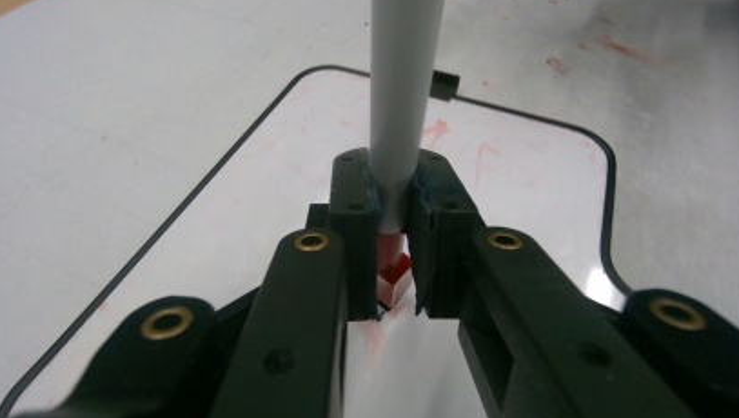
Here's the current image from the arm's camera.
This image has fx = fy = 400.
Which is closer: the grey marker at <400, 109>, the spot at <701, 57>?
I'd say the grey marker at <400, 109>.

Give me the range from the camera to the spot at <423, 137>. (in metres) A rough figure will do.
About 0.19 m.

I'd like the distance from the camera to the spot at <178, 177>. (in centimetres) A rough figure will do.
I'd say 17 cm.

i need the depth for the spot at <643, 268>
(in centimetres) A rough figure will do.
15 cm or so.

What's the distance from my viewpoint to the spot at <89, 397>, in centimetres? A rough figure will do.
Somewhere near 5 cm.

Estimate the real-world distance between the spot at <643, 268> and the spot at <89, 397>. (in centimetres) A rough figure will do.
Close to 17 cm.

